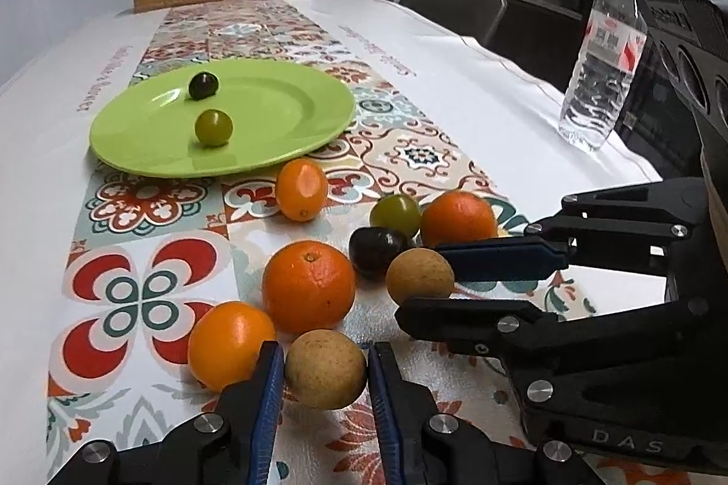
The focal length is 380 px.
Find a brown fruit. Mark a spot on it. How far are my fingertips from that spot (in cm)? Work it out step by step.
Where the fingertips would meet: at (324, 354), depth ≈ 13.1 cm
Brown fruit: at (325, 369), depth ≈ 11.6 cm
Forward = object depth − fingertip depth = 11.6 − 13.1 = -1.5 cm
Right of the fingertips ≈ 0.0 cm
Down from the fingertips ≈ 0.1 cm
Distance = √(forward² + right² + down²) = √((-1.5)² + 0.0² + 0.1²) = 1.5 cm
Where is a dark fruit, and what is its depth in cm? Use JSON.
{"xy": [203, 85], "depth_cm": 31.2}
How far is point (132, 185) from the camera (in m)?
0.237
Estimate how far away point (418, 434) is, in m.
0.079
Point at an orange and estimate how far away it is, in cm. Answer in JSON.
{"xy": [231, 346], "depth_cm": 13.3}
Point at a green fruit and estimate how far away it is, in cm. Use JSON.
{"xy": [214, 128], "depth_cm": 24.7}
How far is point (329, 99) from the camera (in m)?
0.304
